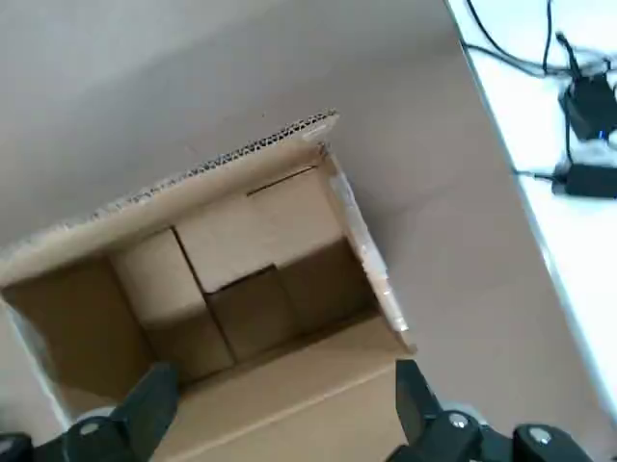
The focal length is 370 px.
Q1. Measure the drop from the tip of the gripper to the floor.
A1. The drop is 39.2 cm.

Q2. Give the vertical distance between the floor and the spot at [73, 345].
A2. It's 12.2 cm up.

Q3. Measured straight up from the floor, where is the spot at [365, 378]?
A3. It's 18.0 cm up.

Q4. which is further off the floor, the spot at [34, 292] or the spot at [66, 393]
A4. It's the spot at [66, 393].

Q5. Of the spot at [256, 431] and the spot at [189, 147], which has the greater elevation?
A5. It's the spot at [256, 431].

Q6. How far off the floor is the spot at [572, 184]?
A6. It's 3.1 cm up.

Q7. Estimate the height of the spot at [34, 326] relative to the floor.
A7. Its height is 15.9 cm.

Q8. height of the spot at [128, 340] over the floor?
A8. Its height is 3.1 cm.

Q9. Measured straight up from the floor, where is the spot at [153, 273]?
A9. Its height is 0.0 cm.

